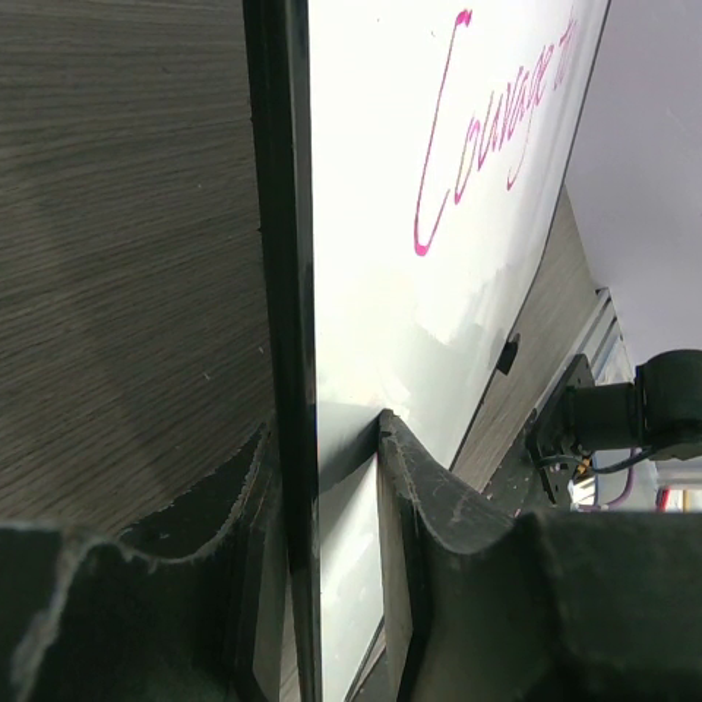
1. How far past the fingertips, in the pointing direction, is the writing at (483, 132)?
It's 2.8 inches.
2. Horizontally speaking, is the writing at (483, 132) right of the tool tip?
yes
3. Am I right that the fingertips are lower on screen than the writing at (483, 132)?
Yes.
